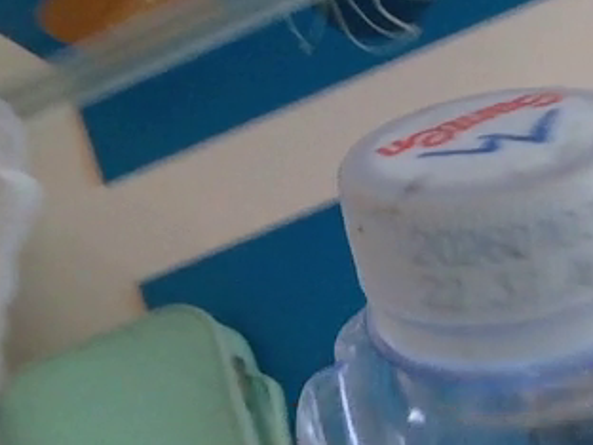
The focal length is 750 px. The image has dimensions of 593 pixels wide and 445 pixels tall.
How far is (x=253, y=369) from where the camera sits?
70.2 centimetres

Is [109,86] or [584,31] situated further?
[109,86]

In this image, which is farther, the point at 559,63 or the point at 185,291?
the point at 185,291

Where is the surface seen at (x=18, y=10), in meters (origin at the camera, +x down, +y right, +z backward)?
(-0.196, -0.256, -0.731)

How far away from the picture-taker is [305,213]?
2.548 ft

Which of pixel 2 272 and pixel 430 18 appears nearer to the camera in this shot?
pixel 2 272

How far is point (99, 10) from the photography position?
77.3 cm

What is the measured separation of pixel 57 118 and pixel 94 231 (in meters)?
0.13

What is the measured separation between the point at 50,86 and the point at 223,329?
0.35m

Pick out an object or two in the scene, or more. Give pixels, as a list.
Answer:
- white cap (504, 232)

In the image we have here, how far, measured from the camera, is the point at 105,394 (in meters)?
0.68

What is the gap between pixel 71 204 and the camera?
0.84m

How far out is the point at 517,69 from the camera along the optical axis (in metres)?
0.74

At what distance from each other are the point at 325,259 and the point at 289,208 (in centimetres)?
6.6

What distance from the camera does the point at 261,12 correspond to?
2.654 feet

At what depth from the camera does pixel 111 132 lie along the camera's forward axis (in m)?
0.84

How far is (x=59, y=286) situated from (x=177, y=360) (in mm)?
225

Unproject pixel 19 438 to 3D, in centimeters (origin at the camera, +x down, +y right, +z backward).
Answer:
(19.3, -24.5, -68.9)
